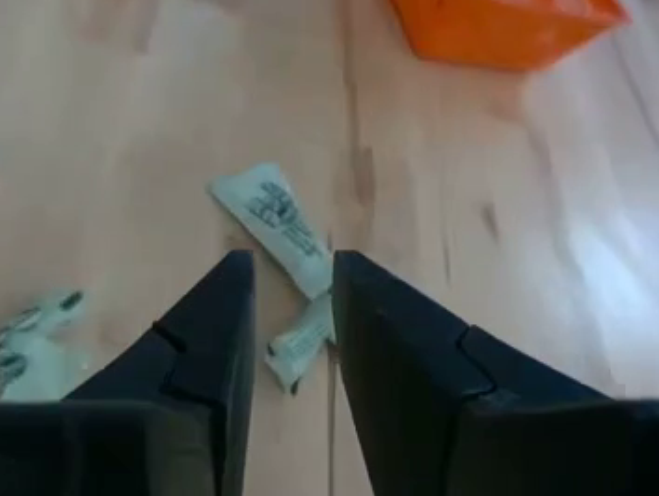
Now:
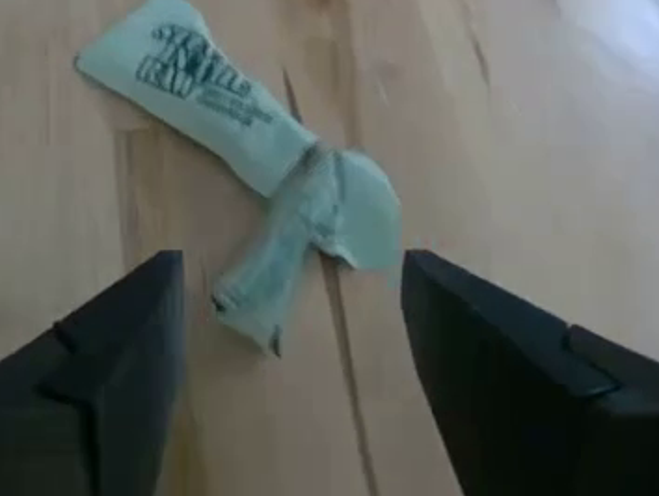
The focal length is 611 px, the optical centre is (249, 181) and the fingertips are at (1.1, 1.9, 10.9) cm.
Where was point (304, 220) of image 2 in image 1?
[330, 319]
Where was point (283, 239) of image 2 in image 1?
[317, 325]
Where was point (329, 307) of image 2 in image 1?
[327, 380]
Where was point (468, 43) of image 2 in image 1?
[441, 250]
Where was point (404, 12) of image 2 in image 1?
[407, 219]
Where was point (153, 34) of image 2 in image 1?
[261, 186]
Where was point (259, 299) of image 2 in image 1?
[296, 353]
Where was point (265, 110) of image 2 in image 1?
[319, 250]
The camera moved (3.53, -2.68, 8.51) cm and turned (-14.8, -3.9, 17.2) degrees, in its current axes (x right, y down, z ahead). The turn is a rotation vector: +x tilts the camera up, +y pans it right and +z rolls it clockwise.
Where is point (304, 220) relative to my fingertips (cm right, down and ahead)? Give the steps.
In image 1: (330, 319)
Lens distortion: small
With the camera's turn undone = (330, 319) rotated by (14.8, 3.9, -17.2) degrees = (384, 126)
Parallax in y = 126 - 220 = -94 px
Pixels from centre = 126 - 181 = -55 px
Depth = (focal length * move down - pixels from centre * move ahead) / parallax = (611 * (-2.68) - (-55) * 8.51) / (-94) = (-1637.48 - (-468.05)) / (-94) = -1169.43 / (-94) = 12.4 cm
Right of the camera = (x - centre x) * depth / focal length = (304 - 249) * 12.4 / 611 = 1.1 cm
Down from the camera = (y - centre y) * depth / focal length = (220 - 181) * 12.4 / 611 = 0.8 cm
Offset = (right, down, depth) - fingertips = (1.1, 0.8, 12.4) - (1.1, 1.9, 10.9) = (0.0, -1.1, 1.5) cm
Between the fingers? no
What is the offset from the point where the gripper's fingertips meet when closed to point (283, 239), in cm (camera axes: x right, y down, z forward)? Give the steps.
In image 1: (317, 325)
Lens distortion: small
With the camera's turn undone = (317, 325) rotated by (14.8, 3.9, -17.2) degrees = (373, 135)
Parallax in y = 135 - 239 = -104 px
Pixels from centre = 135 - 181 = -46 px
Depth = (focal length * move down - pixels from centre * move ahead) / parallax = (611 * (-2.68) - (-46) * 8.51) / (-104) = (-1637.48 - (-391.46)) / (-104) = -1246.02 / (-104) = 12.0 cm
Right of the camera = (x - centre x) * depth / focal length = (283 - 249) * 12.0 / 611 = 0.7 cm
Down from the camera = (y - centre y) * depth / focal length = (239 - 181) * 12.0 / 611 = 1.1 cm
Offset = (right, down, depth) - fingertips = (0.7, 1.1, 12.0) - (1.1, 1.9, 10.9) = (-0.4, -0.8, 1.1) cm
Between the fingers? maybe
